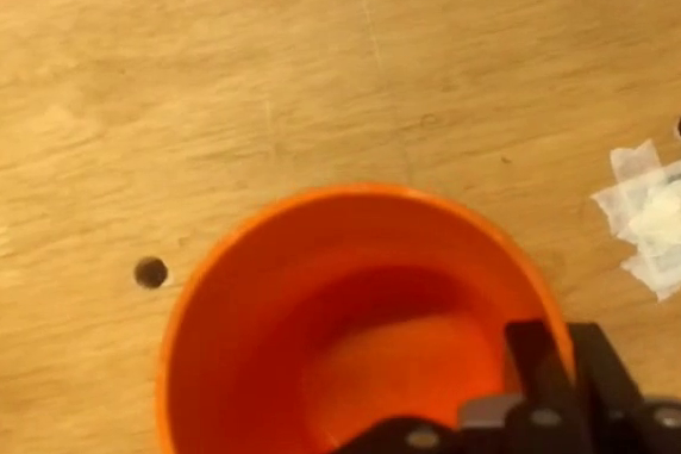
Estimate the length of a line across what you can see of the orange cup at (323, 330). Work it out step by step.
True size ~ 7.1 cm
Edge pixels: (157, 400), (519, 248)
Apparent size = sqrt((519 - 157)**2 + (400 - 248)**2) = 393 px
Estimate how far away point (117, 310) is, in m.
0.25
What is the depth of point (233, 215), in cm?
25.2
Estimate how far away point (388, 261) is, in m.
0.20
